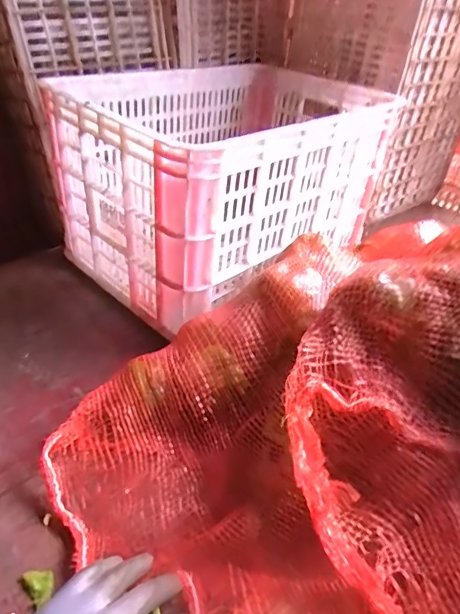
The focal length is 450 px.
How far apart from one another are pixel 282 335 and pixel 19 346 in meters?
0.365

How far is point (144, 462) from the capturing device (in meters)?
0.482

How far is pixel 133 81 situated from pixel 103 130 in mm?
242

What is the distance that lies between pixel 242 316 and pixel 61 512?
28.3cm

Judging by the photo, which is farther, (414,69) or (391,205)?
(391,205)

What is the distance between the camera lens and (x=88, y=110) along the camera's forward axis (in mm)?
581

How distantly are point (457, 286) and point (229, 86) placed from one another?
643mm

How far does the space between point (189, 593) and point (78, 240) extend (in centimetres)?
56.1

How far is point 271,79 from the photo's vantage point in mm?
898

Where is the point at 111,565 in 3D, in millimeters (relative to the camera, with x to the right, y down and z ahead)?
(-105, 230, 401)

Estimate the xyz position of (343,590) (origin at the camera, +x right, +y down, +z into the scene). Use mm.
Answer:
(98, 245, 387)

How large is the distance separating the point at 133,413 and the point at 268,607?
22.9 cm

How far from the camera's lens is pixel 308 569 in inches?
15.45

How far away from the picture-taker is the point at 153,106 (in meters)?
0.782

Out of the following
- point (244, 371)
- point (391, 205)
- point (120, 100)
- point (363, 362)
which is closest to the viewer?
point (363, 362)

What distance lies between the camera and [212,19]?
836 millimetres

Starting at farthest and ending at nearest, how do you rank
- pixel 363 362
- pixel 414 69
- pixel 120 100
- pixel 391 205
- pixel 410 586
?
pixel 391 205 → pixel 414 69 → pixel 120 100 → pixel 363 362 → pixel 410 586

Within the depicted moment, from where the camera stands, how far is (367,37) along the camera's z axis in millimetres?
886

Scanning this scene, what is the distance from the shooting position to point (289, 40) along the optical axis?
3.164 ft

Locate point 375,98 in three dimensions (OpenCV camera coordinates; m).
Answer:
(0.253, -0.363, 0.781)

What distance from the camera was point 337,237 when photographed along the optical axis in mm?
828

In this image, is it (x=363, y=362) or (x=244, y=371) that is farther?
(x=244, y=371)

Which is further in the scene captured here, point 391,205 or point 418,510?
point 391,205
